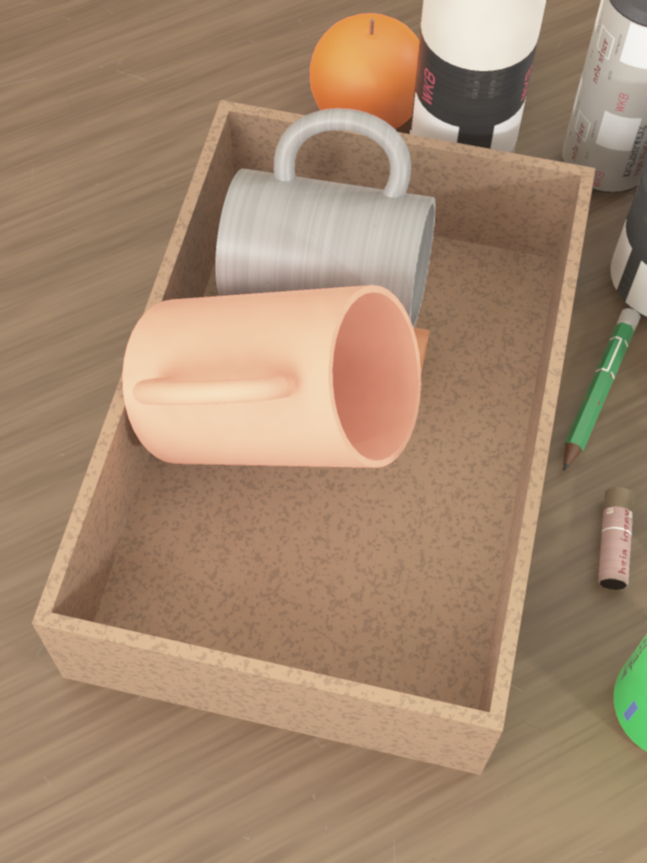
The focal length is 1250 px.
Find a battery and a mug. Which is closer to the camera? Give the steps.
Battery: at (616, 538), depth ≈ 61.3 cm
Mug: at (286, 384), depth ≈ 51.4 cm
Comparison: 51.4 < 61.3
Closer to the camera: mug
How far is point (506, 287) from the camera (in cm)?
69.7
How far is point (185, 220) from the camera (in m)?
0.627
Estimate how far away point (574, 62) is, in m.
0.782
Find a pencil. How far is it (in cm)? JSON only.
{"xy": [600, 385], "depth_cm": 66.0}
